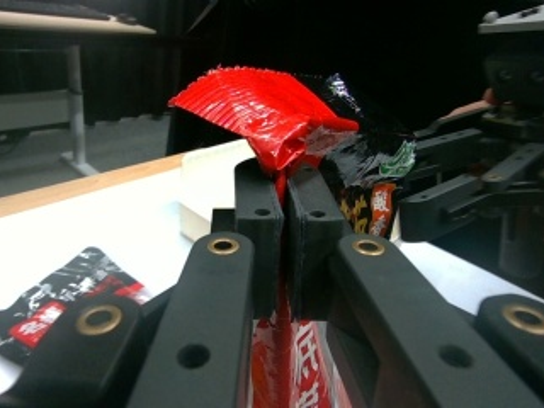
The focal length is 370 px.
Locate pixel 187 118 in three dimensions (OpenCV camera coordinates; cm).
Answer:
(-35.8, -36.4, 154.8)

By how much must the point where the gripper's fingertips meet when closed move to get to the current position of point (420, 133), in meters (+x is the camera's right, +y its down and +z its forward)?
(0.101, -0.043, 0.146)

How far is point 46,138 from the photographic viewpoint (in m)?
2.08

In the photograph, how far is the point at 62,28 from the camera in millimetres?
1018

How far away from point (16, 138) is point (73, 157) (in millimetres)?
457

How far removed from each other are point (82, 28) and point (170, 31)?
1.48 m

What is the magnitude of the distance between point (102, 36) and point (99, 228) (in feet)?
3.15

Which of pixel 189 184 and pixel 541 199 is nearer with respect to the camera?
pixel 541 199

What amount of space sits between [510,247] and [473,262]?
29.6 cm

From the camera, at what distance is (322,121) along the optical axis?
0.11 m

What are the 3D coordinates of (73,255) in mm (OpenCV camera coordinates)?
(-202, 53, 364)

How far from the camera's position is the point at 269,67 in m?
1.39

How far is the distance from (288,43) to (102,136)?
1.45m

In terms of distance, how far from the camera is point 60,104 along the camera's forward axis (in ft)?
5.50

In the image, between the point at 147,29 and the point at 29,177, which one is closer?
the point at 147,29

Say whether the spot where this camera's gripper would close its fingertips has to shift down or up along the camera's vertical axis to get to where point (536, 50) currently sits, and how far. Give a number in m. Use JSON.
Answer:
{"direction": "up", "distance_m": 0.080}

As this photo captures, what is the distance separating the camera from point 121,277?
1.106ft

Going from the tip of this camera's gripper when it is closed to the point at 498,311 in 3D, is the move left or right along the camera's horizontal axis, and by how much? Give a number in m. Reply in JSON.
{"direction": "right", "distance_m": 0.038}

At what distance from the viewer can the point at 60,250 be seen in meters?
0.37

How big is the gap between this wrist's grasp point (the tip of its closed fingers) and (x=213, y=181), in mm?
349

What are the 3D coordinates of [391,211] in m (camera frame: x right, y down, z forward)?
(0.058, 0.004, 0.184)

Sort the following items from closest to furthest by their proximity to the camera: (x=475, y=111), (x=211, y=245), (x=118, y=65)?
(x=211, y=245), (x=475, y=111), (x=118, y=65)

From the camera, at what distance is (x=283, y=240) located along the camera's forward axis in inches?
3.72

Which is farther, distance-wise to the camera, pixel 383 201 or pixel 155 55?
pixel 155 55

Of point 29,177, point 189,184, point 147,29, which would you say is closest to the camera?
point 189,184

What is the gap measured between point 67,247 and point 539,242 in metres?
0.41

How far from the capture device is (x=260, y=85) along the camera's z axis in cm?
11.4
